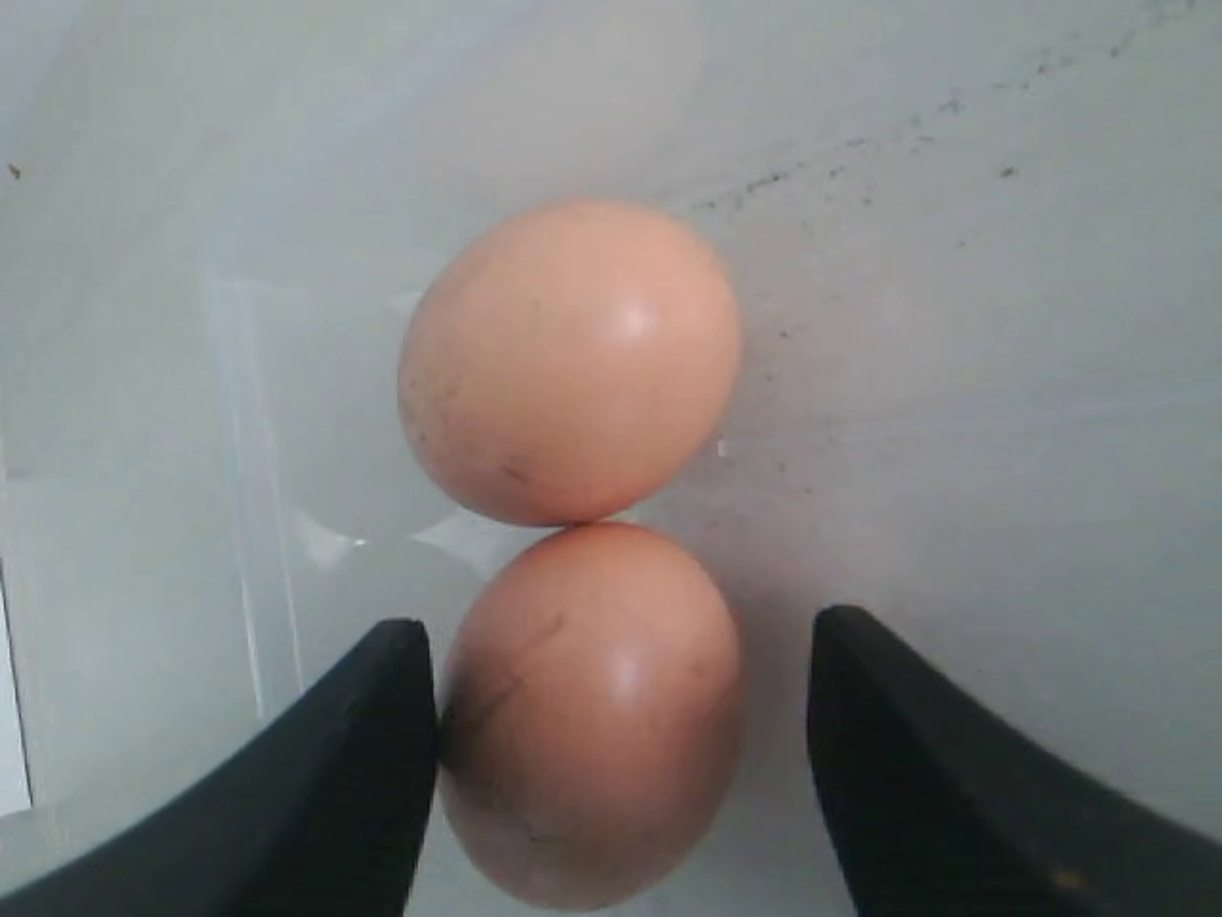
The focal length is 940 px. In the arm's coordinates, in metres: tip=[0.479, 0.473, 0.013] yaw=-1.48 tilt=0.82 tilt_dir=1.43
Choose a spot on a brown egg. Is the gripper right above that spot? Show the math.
Brown egg: at (592, 721)
Going straight down, the gripper lands at: (620, 686)
Error right in the picture ≈ 0.007 m, after correcting for the viewing angle (in raw pixels, the point is left of the landing spot)
Error up in the picture ≈ 0.002 m
Picture right, in the arm's axes = (cos(yaw), sin(yaw)) = (cos(-1.48), sin(-1.48)) = (0.091, -0.996)
Picture up, in the arm's axes = (-sin(yaw), cos(yaw)) = (0.996, 0.091)
Move = error right × picture right + error up × picture up = 0.007 × (0.091, -0.996) + 0.002 × (0.996, 0.091) = (0.003, -0.007) m
Target = tip + move = (0.479, 0.473) + (0.003, -0.007) = (0.482, 0.466) m
Distance to move = √(0.003² + (-0.007)²) = 0.008 m
Lined up (within 0.02 m)? 0.008 < 0.02, so yes
